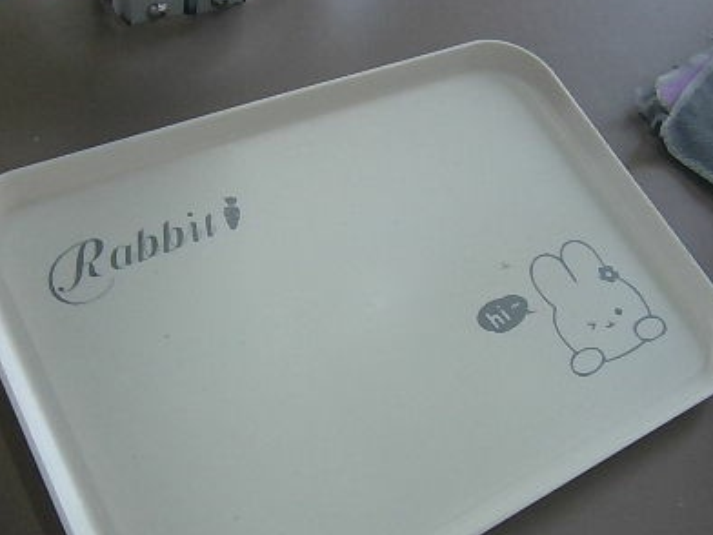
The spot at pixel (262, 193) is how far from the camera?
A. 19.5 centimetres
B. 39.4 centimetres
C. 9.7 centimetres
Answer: B
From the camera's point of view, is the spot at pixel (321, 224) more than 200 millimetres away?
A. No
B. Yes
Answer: B
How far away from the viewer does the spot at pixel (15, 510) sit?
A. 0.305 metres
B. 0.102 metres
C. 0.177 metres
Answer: A
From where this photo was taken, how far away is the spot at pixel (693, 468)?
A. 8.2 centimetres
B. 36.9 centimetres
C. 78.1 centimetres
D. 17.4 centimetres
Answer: B
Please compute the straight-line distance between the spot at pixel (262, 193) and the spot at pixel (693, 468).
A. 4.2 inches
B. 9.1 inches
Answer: B
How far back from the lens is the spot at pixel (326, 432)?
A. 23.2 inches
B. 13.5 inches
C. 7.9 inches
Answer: B
